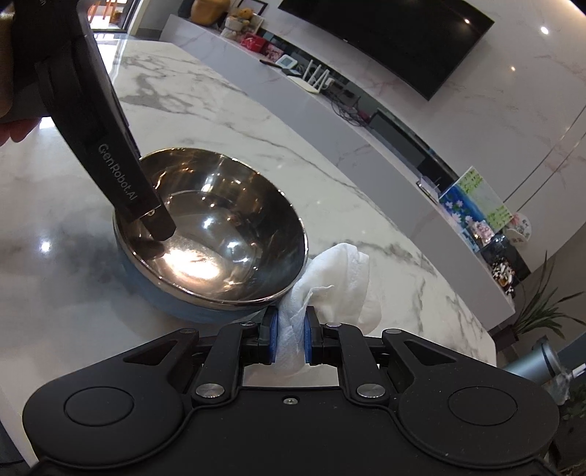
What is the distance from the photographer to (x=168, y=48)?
548 mm

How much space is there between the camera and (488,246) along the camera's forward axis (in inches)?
48.55

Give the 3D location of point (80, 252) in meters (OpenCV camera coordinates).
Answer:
(-0.159, 0.005, 0.161)

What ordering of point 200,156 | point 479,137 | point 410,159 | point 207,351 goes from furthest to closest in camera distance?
point 410,159, point 479,137, point 200,156, point 207,351

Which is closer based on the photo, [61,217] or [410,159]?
[61,217]

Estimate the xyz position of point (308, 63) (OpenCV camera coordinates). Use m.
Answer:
(0.113, -1.197, 1.505)

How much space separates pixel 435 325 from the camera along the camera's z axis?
35.7cm

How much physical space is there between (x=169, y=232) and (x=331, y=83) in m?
1.70

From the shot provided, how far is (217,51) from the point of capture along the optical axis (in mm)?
1535

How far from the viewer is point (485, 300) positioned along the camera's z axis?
1.20 meters

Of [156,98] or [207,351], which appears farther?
[156,98]

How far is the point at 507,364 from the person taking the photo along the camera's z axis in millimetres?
1271

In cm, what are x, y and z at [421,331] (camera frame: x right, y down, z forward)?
(17.5, 11.4, 32.9)

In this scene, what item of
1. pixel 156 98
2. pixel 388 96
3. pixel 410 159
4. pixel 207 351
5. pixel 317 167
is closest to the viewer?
pixel 207 351

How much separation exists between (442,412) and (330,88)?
180.2cm

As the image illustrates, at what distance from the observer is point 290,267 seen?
0.17 metres

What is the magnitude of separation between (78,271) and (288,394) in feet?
0.59

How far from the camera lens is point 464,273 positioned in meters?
1.24

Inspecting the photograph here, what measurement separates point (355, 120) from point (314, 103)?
0.890ft

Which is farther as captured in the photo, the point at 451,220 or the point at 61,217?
the point at 451,220

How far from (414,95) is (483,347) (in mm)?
1399

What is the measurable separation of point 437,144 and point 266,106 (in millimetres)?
1030

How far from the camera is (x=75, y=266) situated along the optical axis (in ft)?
0.50
